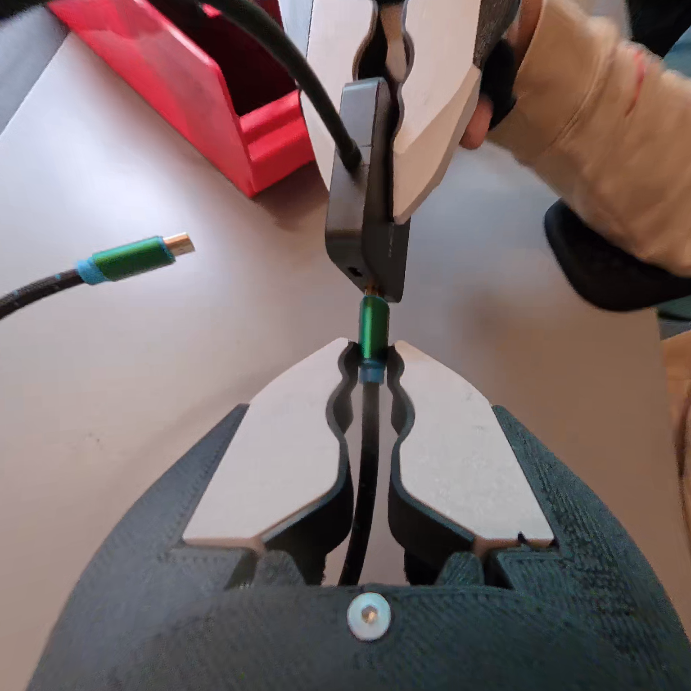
The distance from the camera to pixel (541, 327) is 12 inches.
Between pixel (529, 215) and pixel (600, 487), the one lying at greater depth is pixel (529, 215).
In the depth comparison of pixel (650, 372) and pixel (414, 431), the closer one is pixel (414, 431).
The distance of pixel (529, 215) from pixel (233, 214) is about 11 inches.
The Euclidean distance from pixel (600, 487) to pixel (414, 431) measures 10 inches.
